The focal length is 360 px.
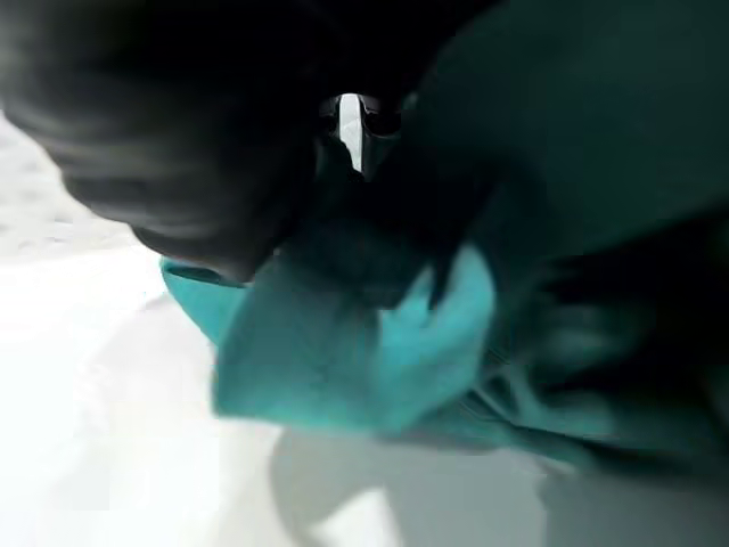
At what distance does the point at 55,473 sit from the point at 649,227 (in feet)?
0.61

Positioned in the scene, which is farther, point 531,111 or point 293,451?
point 293,451

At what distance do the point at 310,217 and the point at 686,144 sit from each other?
72 mm

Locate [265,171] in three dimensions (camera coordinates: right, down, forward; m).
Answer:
(-0.013, -0.020, 0.061)

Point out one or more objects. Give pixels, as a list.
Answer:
- teal laundry (353, 342)

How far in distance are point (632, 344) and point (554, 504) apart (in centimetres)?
5.0

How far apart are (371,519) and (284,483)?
2.7cm

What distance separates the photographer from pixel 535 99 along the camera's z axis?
0.07 meters

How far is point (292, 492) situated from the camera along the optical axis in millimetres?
105

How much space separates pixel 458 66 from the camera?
2.66 inches

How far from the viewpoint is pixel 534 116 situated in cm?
6.9

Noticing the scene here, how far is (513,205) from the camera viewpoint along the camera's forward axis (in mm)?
75

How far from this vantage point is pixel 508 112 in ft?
0.23

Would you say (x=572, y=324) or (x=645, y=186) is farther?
(x=572, y=324)

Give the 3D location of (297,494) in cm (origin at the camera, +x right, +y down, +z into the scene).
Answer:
(-1.3, 5.9, 10.4)

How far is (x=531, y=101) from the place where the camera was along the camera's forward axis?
0.07 metres

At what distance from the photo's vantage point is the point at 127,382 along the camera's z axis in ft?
0.43
